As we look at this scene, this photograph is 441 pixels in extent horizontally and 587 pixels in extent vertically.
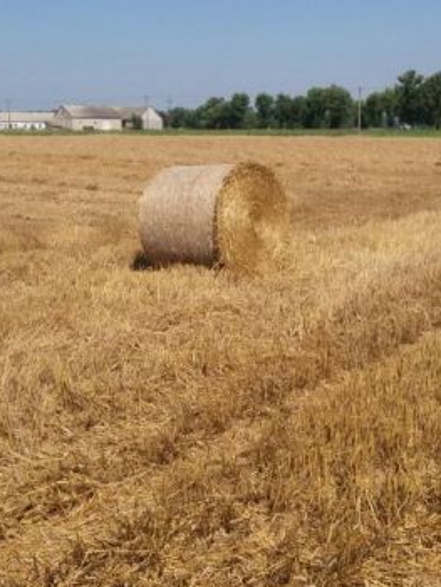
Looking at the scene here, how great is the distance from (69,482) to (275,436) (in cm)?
121

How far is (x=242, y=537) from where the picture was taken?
371cm

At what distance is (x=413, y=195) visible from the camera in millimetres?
20774

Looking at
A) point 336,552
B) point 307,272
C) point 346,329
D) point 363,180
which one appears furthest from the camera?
point 363,180

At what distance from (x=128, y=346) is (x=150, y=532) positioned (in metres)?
3.08

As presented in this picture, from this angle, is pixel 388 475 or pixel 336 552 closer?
pixel 336 552

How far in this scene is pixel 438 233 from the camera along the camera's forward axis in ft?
42.7

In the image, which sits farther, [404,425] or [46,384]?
[46,384]

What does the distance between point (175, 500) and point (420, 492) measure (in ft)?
4.07

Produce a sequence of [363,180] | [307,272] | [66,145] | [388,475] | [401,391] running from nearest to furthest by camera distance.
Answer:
[388,475] < [401,391] < [307,272] < [363,180] < [66,145]

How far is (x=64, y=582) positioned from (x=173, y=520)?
0.64m

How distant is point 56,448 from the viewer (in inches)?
188

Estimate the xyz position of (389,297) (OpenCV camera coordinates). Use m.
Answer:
(1.78, 0.04, 8.40)

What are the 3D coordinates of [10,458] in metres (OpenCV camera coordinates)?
(-1.20, 0.94, 4.64)

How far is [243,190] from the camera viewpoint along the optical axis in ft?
34.5

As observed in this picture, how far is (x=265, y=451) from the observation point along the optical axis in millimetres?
4539

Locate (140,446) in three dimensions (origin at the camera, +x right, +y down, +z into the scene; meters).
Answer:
(-0.47, 0.91, 4.76)

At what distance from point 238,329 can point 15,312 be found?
2236 millimetres

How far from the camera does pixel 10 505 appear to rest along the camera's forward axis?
162 inches

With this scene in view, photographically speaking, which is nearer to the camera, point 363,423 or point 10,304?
point 363,423

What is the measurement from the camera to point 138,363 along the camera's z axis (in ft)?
20.6

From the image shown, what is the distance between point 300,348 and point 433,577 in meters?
3.39

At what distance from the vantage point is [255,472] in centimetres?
435
